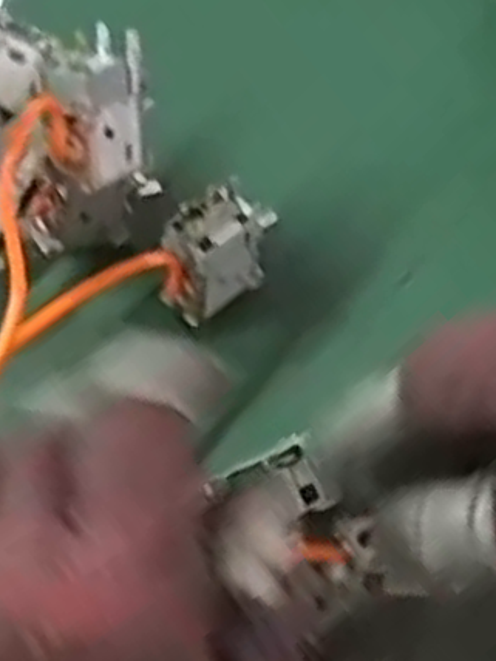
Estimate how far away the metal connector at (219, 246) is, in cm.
45.1
